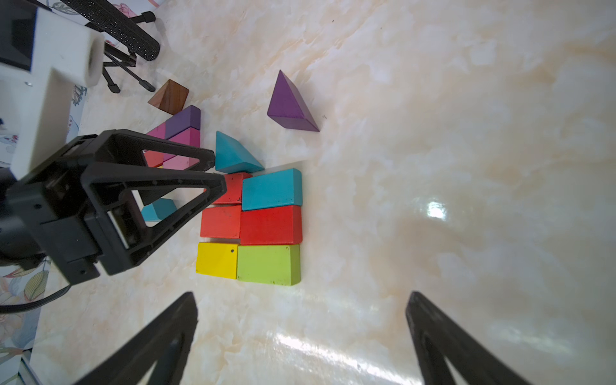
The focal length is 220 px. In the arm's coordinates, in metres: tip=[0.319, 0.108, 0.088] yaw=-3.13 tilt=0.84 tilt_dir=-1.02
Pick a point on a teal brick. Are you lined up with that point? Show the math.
Teal brick: pixel (271, 189)
Going straight down, the gripper lands at: (354, 279)
Error right in the image ≈ -0.068 m
Error up in the image ≈ 0.068 m
Image right, in the arm's axes = (cos(yaw), sin(yaw)) = (cos(-3.13), sin(-3.13)) = (-1.000, -0.012)
Image up, in the arm's axes = (-sin(yaw), cos(yaw)) = (0.012, -1.000)
Move = error right × image right + error up × image up = -0.068 × (-1.000, -0.012) + 0.068 × (0.012, -1.000) = (0.069, -0.067) m
Goal = tip + move = (0.319, 0.108) + (0.069, -0.067) = (0.388, 0.041) m
Length of the move = √(0.069² + (-0.067)²) = 0.096 m
Lined up (within 0.02 m)? 0.096 ≥ 0.02, so no
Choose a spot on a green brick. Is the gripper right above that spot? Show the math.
Green brick: pixel (268, 264)
Going straight down, the gripper lands at: (354, 279)
Error right in the image ≈ -0.070 m
Error up in the image ≈ 0.007 m
Image right, in the arm's axes = (cos(yaw), sin(yaw)) = (cos(-3.13), sin(-3.13)) = (-1.000, -0.012)
Image up, in the arm's axes = (-sin(yaw), cos(yaw)) = (0.012, -1.000)
Move = error right × image right + error up × image up = -0.070 × (-1.000, -0.012) + 0.007 × (0.012, -1.000) = (0.070, -0.006) m
Goal = tip + move = (0.319, 0.108) + (0.070, -0.006) = (0.389, 0.102) m
Length of the move = √(0.070² + (-0.006)²) = 0.070 m
Lined up (within 0.02 m)? 0.070 ≥ 0.02, so no
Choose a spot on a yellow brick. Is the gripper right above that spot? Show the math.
Yellow brick: pixel (217, 260)
Going straight down, the gripper lands at: (354, 279)
Error right in the image ≈ -0.136 m
Error up in the image ≈ 0.008 m
Image right, in the arm's axes = (cos(yaw), sin(yaw)) = (cos(-3.13), sin(-3.13)) = (-1.000, -0.012)
Image up, in the arm's axes = (-sin(yaw), cos(yaw)) = (0.012, -1.000)
Move = error right × image right + error up × image up = -0.136 × (-1.000, -0.012) + 0.008 × (0.012, -1.000) = (0.136, -0.006) m
Goal = tip + move = (0.319, 0.108) + (0.136, -0.006) = (0.455, 0.102) m
Length of the move = √(0.136² + (-0.006)²) = 0.136 m
Lined up (within 0.02 m)? 0.136 ≥ 0.02, so no
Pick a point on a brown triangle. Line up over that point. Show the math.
Brown triangle: pixel (170, 96)
Going straight down, the gripper lands at: (354, 279)
Error right in the image ≈ -0.248 m
Error up in the image ≈ 0.211 m
Image right, in the arm's axes = (cos(yaw), sin(yaw)) = (cos(-3.13), sin(-3.13)) = (-1.000, -0.012)
Image up, in the arm's axes = (-sin(yaw), cos(yaw)) = (0.012, -1.000)
Move = error right × image right + error up × image up = -0.248 × (-1.000, -0.012) + 0.211 × (0.012, -1.000) = (0.251, -0.208) m
Goal = tip + move = (0.319, 0.108) + (0.251, -0.208) = (0.570, -0.100) m
Length of the move = √(0.251² + (-0.208)²) = 0.326 m
Lined up before the move (within 0.02 m)? 0.326 ≥ 0.02, so no
